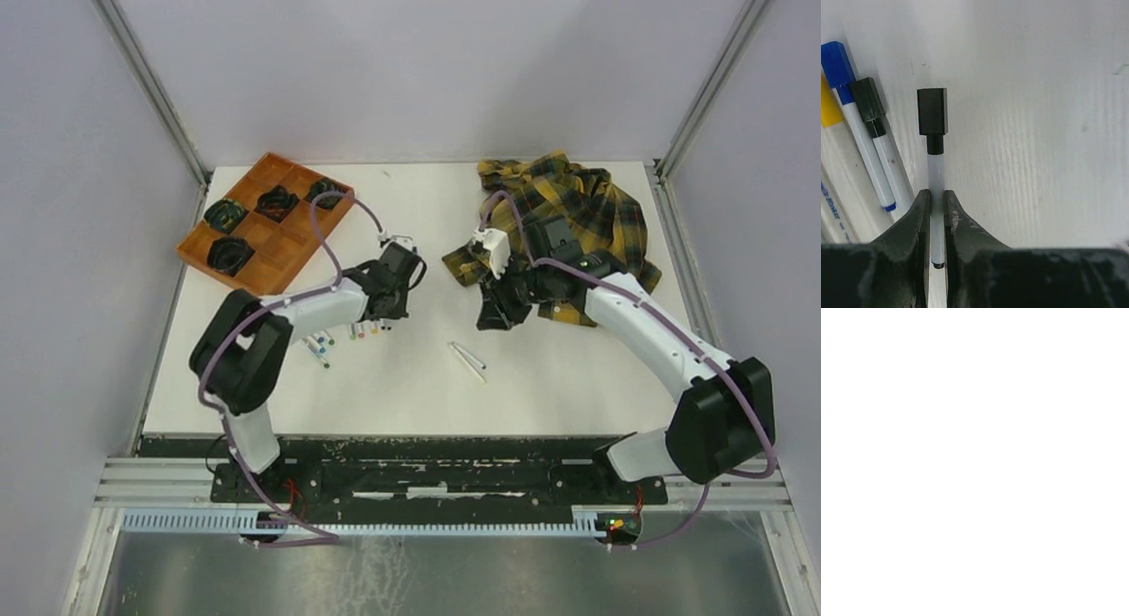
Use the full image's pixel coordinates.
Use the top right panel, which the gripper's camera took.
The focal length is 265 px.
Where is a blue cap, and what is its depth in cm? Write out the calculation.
Location: (836, 64)
Opposite edges: (827, 43), (844, 85)
Size in the image = sqrt((844 - 827)**2 + (85 - 43)**2) = 45 px
Actual size ~ 2.3 cm
Distance from the camera = focal length * actual size / size in the image = 265 * 2.3 / 45 = 13.5 cm
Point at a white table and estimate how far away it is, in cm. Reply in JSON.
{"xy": [1045, 135], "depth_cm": 16.2}
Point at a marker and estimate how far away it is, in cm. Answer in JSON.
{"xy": [936, 165], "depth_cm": 13.8}
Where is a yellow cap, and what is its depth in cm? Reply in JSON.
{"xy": [822, 100], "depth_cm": 15.0}
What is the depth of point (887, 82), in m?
0.15
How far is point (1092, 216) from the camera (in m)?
0.17
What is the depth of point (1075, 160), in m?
0.17
